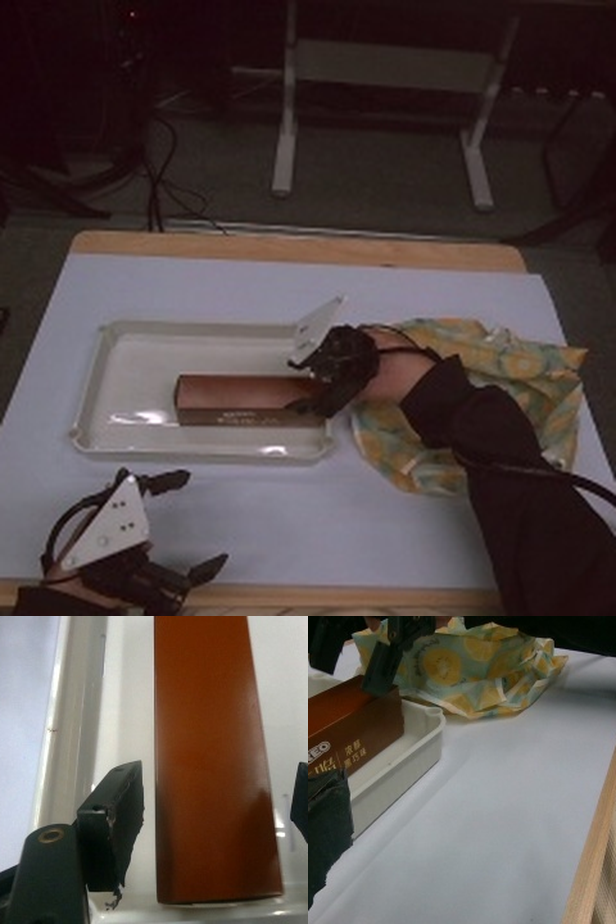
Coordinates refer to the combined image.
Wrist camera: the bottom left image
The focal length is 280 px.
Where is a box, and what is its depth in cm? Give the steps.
Location: (208, 744)
Opposite edges: (155, 761), (266, 757)
Span in the image = √((266 − 155)² + (761 − 757)²) = 111 px
Actual span ≈ 4.7 cm
Distance from the camera = focal length × actual span / span in the image = 280 × 4.7 / 111 = 11.9 cm
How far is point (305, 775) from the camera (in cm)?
8.9
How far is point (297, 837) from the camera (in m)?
0.169
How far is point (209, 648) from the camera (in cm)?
13.6
